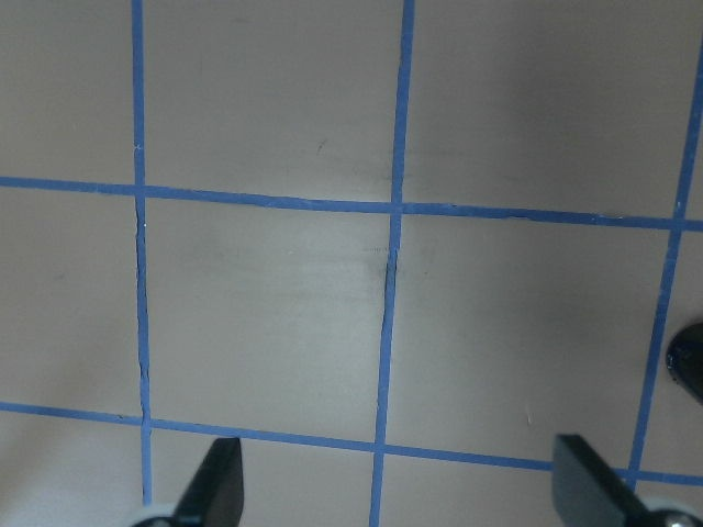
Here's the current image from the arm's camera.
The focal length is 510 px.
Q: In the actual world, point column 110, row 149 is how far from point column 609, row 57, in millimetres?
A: Around 444 mm.
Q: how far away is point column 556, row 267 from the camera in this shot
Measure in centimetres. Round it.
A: Around 45 cm.
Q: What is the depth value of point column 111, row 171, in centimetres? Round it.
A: Around 48 cm.
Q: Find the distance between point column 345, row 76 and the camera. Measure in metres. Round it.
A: Around 0.44 m.
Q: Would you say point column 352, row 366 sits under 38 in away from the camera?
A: Yes.
